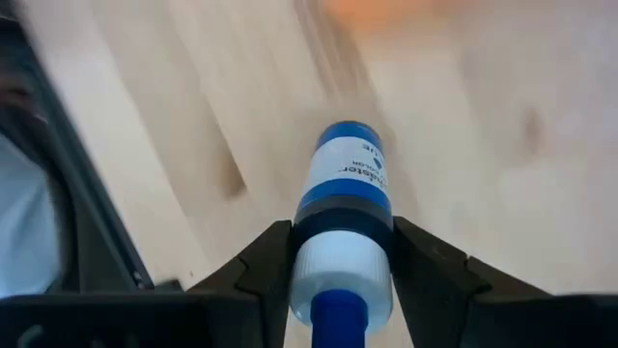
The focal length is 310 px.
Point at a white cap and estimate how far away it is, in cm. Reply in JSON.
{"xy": [342, 260], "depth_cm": 7.5}
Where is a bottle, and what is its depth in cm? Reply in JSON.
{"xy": [342, 293], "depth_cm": 7.3}
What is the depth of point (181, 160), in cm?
19.5
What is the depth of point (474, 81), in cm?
16.3
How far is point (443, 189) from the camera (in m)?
0.175
